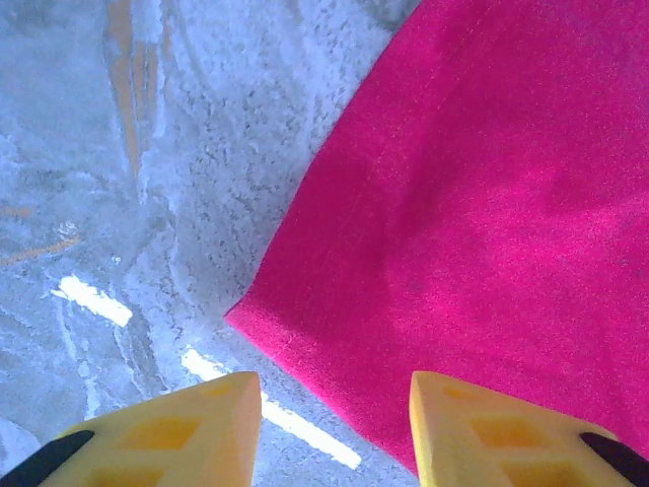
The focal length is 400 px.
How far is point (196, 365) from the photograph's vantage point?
0.375 ft

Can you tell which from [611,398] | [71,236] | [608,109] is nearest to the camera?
[71,236]

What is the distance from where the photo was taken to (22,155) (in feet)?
0.301

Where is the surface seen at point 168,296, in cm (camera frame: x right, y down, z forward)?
(-4.3, 1.4, 10.7)

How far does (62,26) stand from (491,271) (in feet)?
0.427

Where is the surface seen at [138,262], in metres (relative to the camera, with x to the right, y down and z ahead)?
(-0.050, 0.005, 0.103)

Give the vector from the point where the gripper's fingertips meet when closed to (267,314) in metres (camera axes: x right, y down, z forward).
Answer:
(-0.019, -0.015, 0.021)

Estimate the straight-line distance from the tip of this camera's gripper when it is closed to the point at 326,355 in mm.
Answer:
28

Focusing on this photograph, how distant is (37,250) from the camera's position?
0.098m

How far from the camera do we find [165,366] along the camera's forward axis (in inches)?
4.43

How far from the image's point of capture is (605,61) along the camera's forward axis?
4.56 inches

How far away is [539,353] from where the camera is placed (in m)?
0.139

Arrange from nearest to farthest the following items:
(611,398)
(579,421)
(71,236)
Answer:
(579,421) → (71,236) → (611,398)

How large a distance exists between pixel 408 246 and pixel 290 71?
0.189 feet

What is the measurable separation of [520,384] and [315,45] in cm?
12.9

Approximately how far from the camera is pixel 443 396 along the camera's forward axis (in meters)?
0.076

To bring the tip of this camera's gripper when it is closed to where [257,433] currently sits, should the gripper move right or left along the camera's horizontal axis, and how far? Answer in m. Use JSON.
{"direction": "left", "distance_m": 0.018}

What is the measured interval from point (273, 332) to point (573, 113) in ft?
0.362

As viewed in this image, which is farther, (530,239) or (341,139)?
(530,239)

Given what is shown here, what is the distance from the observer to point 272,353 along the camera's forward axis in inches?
4.62

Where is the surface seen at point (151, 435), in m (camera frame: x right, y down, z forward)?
(-0.032, 0.034, 0.071)

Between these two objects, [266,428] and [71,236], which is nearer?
[71,236]

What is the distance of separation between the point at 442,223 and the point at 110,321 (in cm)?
9.7

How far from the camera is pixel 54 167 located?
94 mm

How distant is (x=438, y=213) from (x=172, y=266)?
0.076 meters

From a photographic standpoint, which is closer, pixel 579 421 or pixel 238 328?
pixel 579 421

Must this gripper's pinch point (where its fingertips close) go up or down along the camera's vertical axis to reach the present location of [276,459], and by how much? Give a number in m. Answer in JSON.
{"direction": "down", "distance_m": 0.035}
